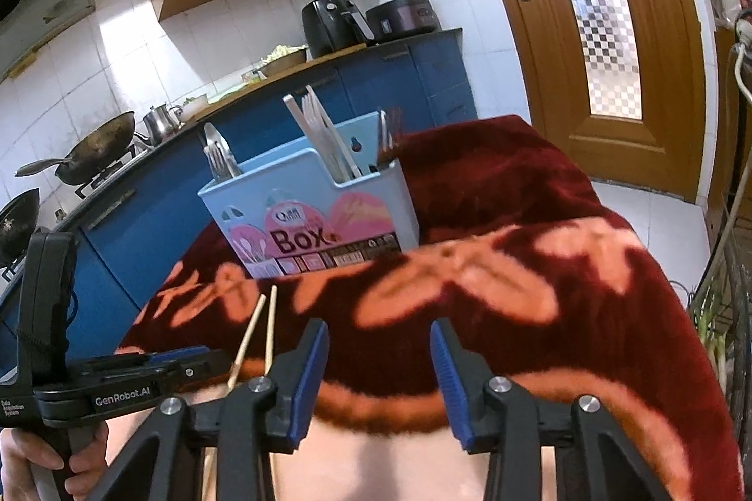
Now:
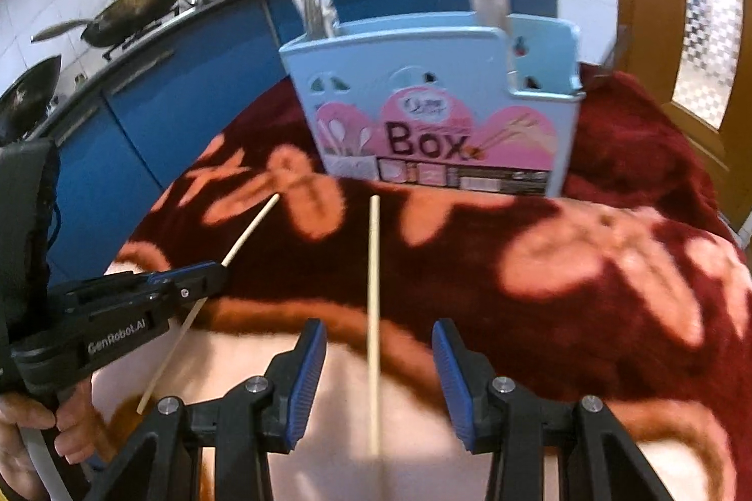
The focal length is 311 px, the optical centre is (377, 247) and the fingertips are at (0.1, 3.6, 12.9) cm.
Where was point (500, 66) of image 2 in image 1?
[322, 172]
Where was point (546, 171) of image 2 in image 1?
[390, 233]
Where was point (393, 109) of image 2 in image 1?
[271, 222]
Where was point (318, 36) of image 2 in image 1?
[223, 177]
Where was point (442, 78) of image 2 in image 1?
[291, 192]
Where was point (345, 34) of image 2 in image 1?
[239, 173]
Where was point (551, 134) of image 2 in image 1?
[379, 205]
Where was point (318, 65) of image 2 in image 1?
[222, 201]
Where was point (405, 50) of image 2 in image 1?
[267, 179]
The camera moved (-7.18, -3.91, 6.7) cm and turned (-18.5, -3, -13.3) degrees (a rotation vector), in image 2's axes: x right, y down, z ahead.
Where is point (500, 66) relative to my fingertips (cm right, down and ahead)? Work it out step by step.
Same point in image 1: (322, 172)
Lens distortion: too large to triangulate
Depth ≈ 13.2 cm
Right of the camera ≈ 6.4 cm
Down from the camera ≈ -9.4 cm
From the fingertips = (right, down, depth) - fingertips = (6.4, -9.4, 13.2) - (0.1, 3.6, 12.9) = (6.3, -13.0, 0.3) cm
If I closed now, would that point be between the fingertips? no
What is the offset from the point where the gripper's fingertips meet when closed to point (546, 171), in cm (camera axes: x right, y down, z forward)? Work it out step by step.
Same point in image 1: (390, 233)
Lens distortion: too large to triangulate
Depth ≈ 17.4 cm
Right of the camera ≈ 10.8 cm
Down from the camera ≈ -4.9 cm
From the fingertips = (right, down, depth) - fingertips = (10.8, -4.9, 17.4) - (0.1, 3.6, 12.9) = (10.7, -8.5, 4.5) cm
If I closed now, would that point be between the fingertips? no
